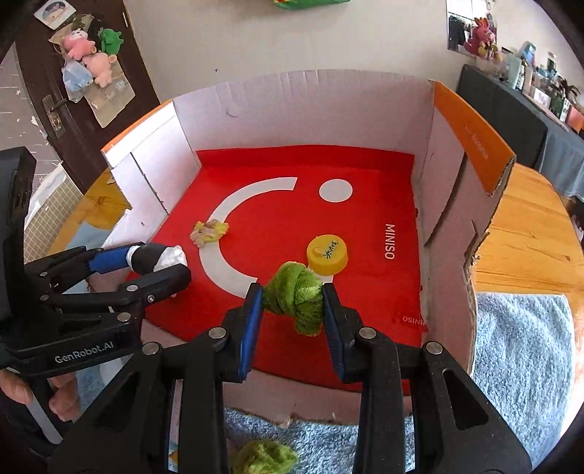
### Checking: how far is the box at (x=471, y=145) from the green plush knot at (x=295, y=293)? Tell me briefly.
I'd say 12.2 centimetres.

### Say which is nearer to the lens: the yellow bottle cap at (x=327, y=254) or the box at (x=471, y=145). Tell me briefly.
Closer: the box

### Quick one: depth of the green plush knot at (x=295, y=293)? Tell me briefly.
The camera is 10.6 centimetres from the green plush knot at (x=295, y=293).

